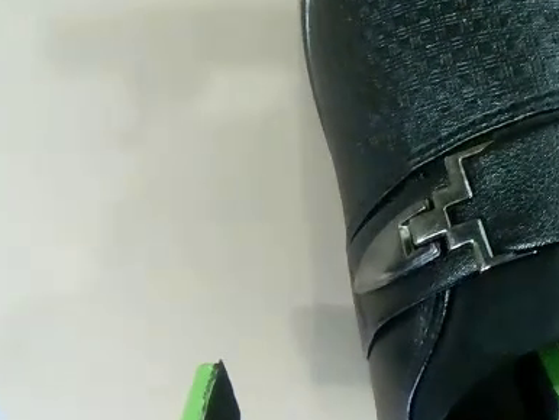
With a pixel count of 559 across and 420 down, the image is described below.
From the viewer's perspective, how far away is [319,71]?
0.14m

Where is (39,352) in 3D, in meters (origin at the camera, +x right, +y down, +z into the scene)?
(-0.094, 0.056, 0.187)

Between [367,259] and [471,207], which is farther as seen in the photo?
[367,259]

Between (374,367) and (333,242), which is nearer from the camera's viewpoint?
(374,367)

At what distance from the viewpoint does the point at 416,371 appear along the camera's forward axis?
0.10 meters

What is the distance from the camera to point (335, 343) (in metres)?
0.19

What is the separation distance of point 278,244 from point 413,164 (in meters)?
0.08

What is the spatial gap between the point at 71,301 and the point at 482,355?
0.14 m

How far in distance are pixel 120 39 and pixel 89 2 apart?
1.6cm

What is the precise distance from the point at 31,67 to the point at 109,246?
0.214 ft

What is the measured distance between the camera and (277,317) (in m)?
0.19

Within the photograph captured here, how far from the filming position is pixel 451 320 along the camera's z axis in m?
0.10

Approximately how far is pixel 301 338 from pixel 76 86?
0.12 metres

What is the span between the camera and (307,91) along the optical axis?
0.16m

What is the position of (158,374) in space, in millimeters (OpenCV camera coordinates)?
(-47, 63, 193)

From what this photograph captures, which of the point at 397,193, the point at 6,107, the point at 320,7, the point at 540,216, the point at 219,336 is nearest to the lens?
the point at 540,216

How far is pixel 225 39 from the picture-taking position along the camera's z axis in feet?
0.51

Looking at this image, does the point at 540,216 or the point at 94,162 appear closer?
the point at 540,216

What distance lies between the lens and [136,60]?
0.508ft

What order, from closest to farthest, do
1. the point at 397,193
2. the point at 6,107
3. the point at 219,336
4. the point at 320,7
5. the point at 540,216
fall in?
the point at 540,216
the point at 397,193
the point at 320,7
the point at 6,107
the point at 219,336

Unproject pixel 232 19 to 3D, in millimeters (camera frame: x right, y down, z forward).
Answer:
(-15, -57, 153)

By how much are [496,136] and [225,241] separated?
0.343 feet

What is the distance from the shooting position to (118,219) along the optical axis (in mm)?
171
